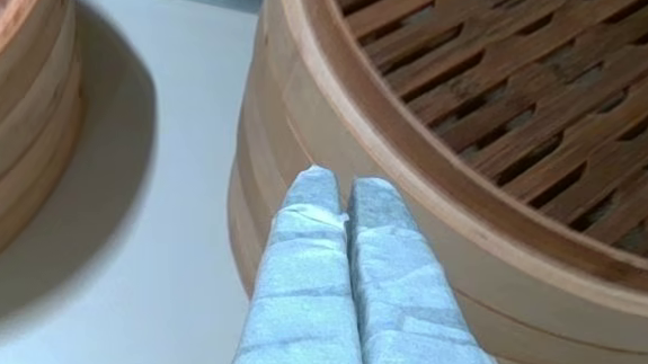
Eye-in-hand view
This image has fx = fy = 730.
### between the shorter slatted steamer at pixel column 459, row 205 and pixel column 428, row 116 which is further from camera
Pixel column 428, row 116

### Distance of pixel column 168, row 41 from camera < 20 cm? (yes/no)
No

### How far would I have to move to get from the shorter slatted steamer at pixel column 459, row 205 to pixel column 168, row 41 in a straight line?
31.2 cm

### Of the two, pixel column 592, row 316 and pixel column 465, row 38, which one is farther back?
Pixel column 465, row 38

